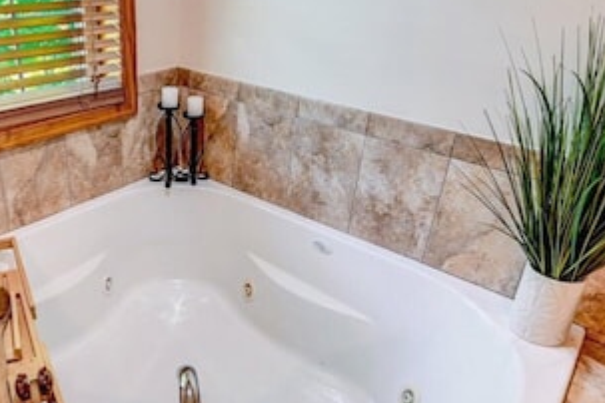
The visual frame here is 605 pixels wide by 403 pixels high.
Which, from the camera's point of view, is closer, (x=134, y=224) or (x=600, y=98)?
(x=600, y=98)

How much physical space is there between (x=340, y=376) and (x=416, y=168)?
0.74 meters

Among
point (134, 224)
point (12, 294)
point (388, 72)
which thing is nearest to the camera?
point (12, 294)

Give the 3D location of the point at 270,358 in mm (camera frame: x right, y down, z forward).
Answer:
(-135, 563, 1847)

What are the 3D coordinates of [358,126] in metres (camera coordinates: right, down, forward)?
(0.15, -0.23, 1.64)

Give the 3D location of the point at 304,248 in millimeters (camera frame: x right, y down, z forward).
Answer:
(-16, 164, 1834)

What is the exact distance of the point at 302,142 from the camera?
5.78 ft

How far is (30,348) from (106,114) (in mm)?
876

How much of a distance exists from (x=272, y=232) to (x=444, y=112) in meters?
0.71

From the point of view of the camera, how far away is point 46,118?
58.2 inches

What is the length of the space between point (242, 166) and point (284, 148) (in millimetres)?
215

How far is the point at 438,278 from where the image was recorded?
1.64 meters

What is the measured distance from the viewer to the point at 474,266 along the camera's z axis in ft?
5.29

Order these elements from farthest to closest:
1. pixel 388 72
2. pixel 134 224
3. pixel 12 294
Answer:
1. pixel 134 224
2. pixel 388 72
3. pixel 12 294

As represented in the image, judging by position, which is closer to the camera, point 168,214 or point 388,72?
point 388,72

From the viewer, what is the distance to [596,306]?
59.2 inches

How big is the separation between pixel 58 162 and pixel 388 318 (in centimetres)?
119

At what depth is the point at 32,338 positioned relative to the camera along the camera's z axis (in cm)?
110

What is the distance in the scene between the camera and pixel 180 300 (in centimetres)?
198

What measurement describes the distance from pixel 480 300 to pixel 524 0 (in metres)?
0.78

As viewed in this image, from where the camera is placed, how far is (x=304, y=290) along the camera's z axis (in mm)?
1842

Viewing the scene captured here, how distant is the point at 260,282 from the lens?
6.29 ft

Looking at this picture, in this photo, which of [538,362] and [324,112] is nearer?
[538,362]
